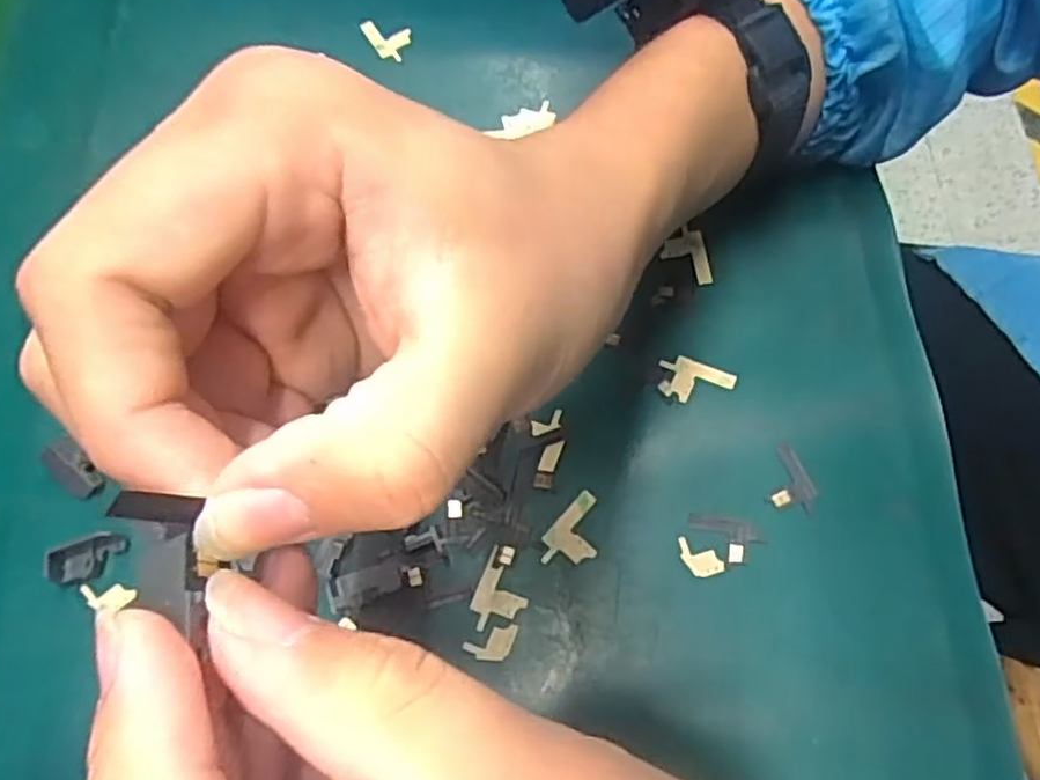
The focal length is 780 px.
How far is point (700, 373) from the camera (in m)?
0.276
